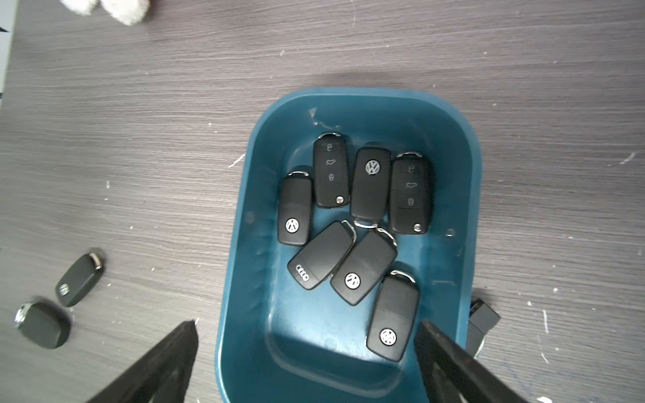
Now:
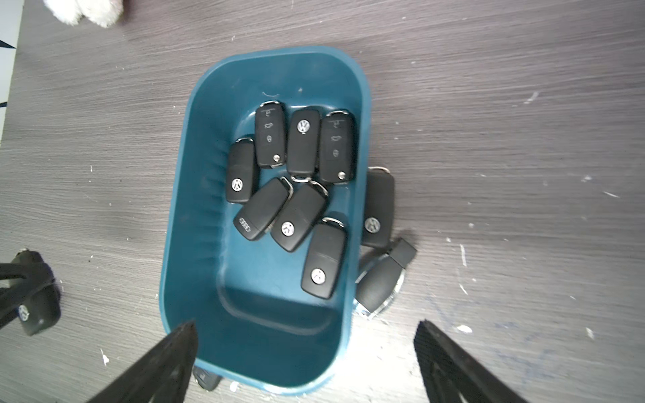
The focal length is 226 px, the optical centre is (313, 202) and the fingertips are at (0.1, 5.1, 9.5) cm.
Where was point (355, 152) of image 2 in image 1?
[432, 202]
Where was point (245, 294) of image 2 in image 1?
[295, 343]
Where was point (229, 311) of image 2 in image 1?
[277, 361]
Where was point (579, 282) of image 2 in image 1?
out of view
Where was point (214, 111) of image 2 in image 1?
[274, 143]
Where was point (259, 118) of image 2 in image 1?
[319, 152]
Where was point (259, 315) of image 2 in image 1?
[312, 370]
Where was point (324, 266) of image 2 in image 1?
[395, 326]
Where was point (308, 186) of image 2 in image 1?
[375, 234]
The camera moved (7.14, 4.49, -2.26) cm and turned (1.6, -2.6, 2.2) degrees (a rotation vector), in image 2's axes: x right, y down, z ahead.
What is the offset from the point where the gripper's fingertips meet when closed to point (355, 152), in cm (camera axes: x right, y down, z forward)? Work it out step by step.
Match in image 1: (432, 202)
Lens distortion: small
Corrected for the turn = (432, 202) rotated by (-1.6, 2.6, -2.2) degrees = (445, 204)
Shift in x = 445 - 355 = 90 px
Pixels from centre = 445 - 313 = 132 px
Depth = (focal length * move right - pixels from centre * move ahead) / shift = (226 * 7.14 - 132 * (-2.26)) / 90 = (1613.64 - (-298.32)) / 90 = 1911.96 / 90 = 21.2 cm
Right of the camera ~ 3.9 cm
Down from the camera ~ -4.4 cm
From the fingertips = (right, down, depth) - fingertips = (3.9, -4.4, 21.2) - (0.1, 5.1, 9.5) = (3.8, -9.5, 11.7) cm
Between the fingers? no
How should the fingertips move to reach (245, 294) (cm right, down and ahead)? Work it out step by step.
Match in image 1: (295, 343)
Lens distortion: small
Corrected for the turn = (295, 343) rotated by (-1.6, 2.6, -2.2) degrees = (311, 352)
Shift in x = 311 - 245 = 66 px
Pixels from centre = 311 - 313 = -2 px
Depth = (focal length * move right - pixels from centre * move ahead) / shift = (226 * 7.14 - (-2) * (-2.26)) / 66 = (1613.64 - 4.52) / 66 = 1609.12 / 66 = 24.4 cm
Right of the camera ~ -7.4 cm
Down from the camera ~ 9.2 cm
From the fingertips = (right, down, depth) - fingertips = (-7.4, 9.2, 24.4) - (0.1, 5.1, 9.5) = (-7.5, 4.1, 14.9) cm
Between the fingers? no
